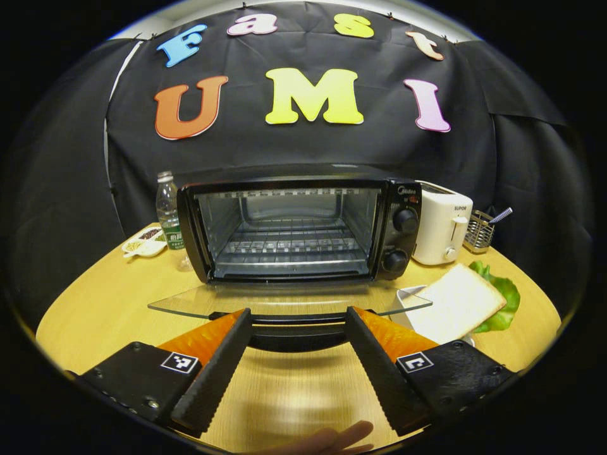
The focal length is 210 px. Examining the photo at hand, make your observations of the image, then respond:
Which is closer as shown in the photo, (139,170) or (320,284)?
(320,284)

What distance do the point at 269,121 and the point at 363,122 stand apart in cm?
31.7

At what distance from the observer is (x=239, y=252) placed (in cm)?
33.1

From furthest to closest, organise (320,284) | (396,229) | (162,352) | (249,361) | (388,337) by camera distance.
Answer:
(320,284), (396,229), (249,361), (388,337), (162,352)

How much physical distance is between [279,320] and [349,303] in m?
0.162

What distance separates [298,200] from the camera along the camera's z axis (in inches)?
17.64

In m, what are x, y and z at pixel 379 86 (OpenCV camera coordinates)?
(0.283, -0.600, 0.537)

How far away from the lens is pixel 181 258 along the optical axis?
1.078 ft

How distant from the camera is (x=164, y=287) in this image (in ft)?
0.945

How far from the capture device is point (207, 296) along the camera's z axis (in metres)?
0.280

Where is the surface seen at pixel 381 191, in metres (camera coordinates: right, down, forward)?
(0.100, -0.052, 0.241)

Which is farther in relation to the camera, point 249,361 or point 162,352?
point 249,361

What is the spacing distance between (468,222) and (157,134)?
959mm

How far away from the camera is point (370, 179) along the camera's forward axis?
234mm

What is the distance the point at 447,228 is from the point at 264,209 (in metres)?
0.383

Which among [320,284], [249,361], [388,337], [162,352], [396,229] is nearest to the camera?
[162,352]

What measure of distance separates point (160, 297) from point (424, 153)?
0.892m

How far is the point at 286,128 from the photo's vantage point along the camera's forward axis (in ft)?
1.927

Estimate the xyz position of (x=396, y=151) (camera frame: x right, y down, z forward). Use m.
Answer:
(0.327, -0.304, 0.615)

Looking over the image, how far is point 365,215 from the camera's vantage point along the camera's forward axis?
0.302 metres

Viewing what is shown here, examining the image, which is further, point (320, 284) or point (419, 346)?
point (320, 284)

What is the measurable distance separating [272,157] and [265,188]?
442mm

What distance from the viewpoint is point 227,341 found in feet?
0.300
